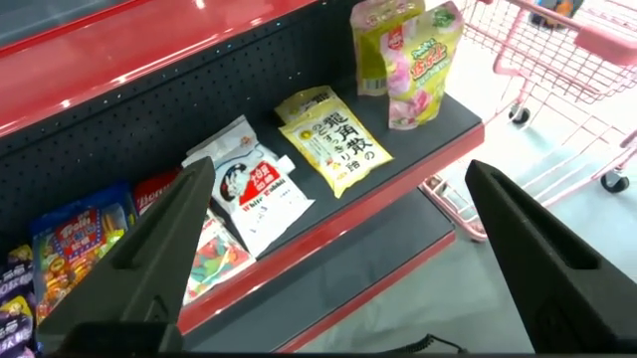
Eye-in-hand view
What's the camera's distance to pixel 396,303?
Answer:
Roughly 0.950 metres from the viewpoint.
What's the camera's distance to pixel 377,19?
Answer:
Roughly 0.587 metres from the viewpoint.
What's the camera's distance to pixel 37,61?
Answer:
Roughly 0.182 metres from the viewpoint.
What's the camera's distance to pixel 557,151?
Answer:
Roughly 1.128 metres from the viewpoint.
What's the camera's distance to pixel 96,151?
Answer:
Roughly 0.568 metres from the viewpoint.
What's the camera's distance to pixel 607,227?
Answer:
Roughly 1.024 metres from the viewpoint.
